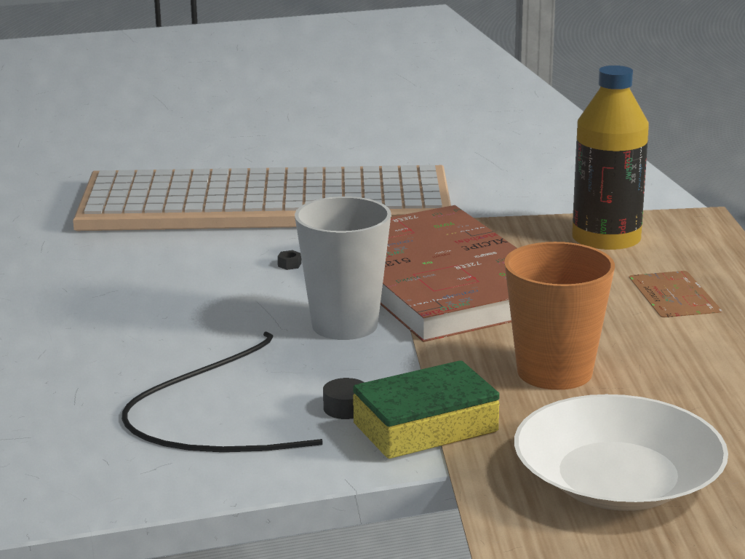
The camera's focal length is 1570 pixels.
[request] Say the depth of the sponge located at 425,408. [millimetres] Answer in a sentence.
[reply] I'd say 1098 mm.
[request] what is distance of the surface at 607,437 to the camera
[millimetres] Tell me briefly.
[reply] About 1112 mm.
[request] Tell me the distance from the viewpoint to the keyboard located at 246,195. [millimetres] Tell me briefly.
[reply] Close to 1519 mm.
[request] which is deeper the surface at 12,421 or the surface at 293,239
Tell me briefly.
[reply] Farther: the surface at 293,239
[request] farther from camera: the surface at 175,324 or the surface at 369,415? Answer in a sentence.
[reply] I'd go with the surface at 175,324.
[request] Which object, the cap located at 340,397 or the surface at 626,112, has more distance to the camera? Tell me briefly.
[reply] The surface at 626,112, I'd say.
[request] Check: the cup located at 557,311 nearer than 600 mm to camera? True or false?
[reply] False.
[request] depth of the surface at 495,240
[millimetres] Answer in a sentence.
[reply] The depth is 1398 mm.
